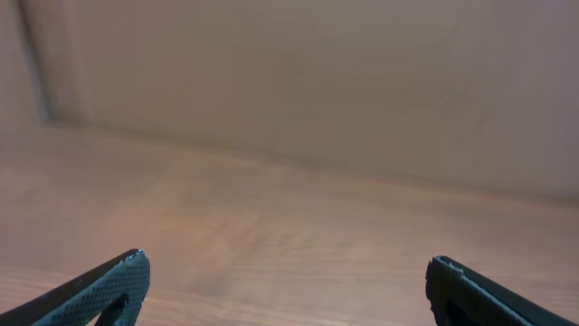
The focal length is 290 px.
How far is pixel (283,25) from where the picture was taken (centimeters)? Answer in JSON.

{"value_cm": 51.4}

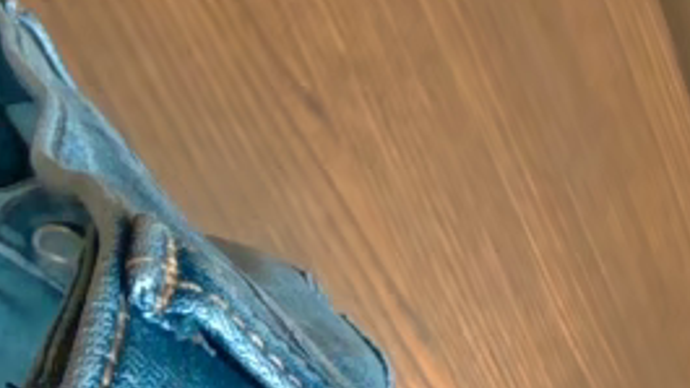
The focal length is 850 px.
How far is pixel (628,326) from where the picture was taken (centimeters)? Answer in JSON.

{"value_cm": 48.0}

